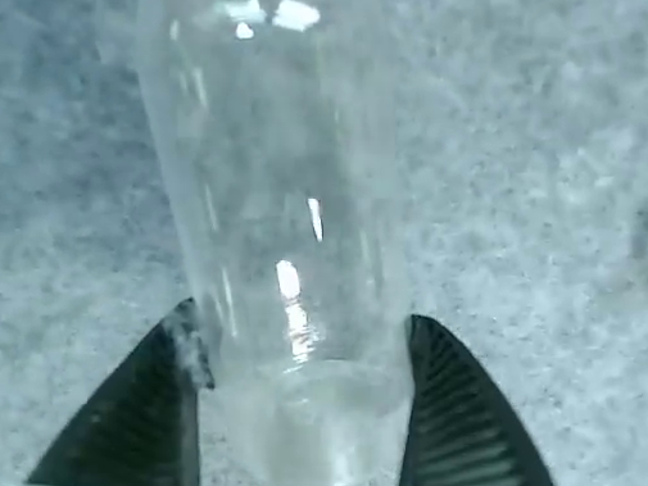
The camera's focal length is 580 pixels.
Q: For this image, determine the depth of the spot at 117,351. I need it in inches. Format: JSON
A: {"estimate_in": 5.5}
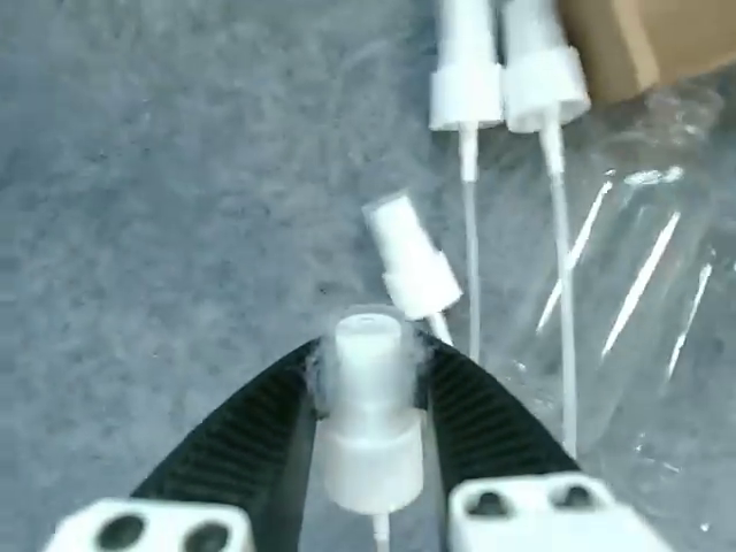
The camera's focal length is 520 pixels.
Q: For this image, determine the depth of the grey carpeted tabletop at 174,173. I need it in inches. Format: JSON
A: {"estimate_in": 7.4}
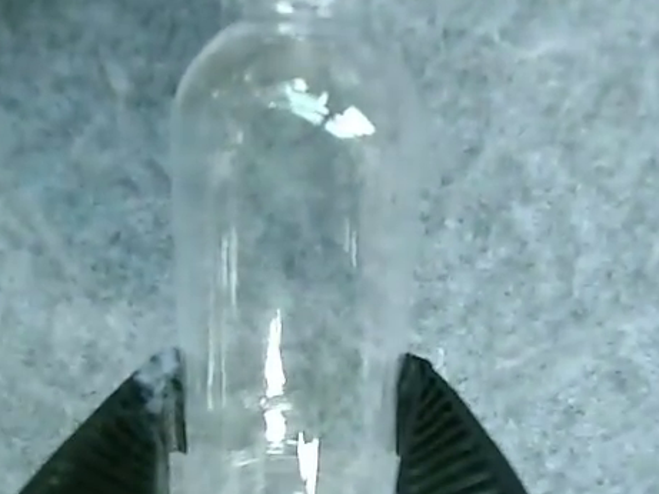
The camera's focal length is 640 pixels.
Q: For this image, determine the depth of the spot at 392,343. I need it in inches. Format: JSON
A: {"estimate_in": 5.3}
